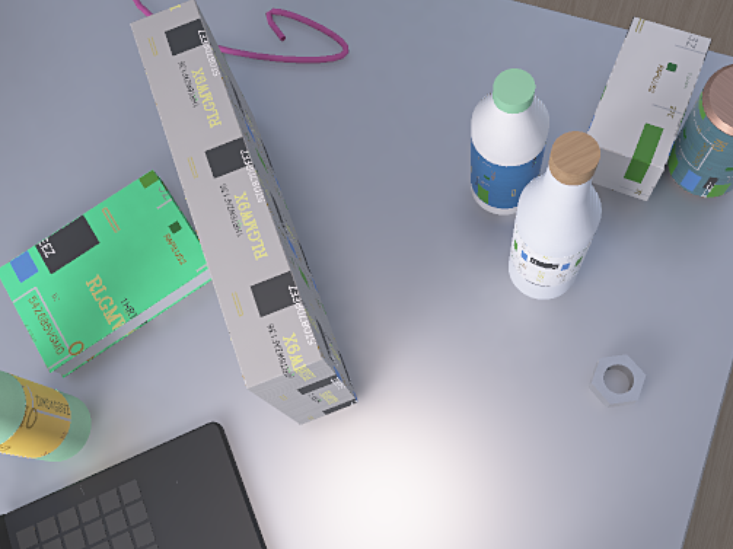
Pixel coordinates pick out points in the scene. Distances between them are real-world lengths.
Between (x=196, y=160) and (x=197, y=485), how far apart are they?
281 millimetres

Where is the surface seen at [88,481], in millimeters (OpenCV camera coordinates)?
(-239, 178, 704)

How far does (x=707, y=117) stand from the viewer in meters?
0.627

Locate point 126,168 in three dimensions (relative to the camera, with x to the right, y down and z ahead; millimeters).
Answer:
(-237, -105, 806)

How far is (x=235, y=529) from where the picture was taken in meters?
0.678

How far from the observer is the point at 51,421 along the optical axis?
26.03 inches

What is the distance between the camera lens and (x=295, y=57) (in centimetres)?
81.5

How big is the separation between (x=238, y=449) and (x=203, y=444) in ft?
0.099

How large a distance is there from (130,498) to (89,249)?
8.99 inches

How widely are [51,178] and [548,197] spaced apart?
50.9 cm

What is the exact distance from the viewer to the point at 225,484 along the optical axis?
2.263 feet

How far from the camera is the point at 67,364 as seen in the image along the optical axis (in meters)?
0.734

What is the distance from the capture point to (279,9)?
83.4cm

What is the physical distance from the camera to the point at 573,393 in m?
0.691
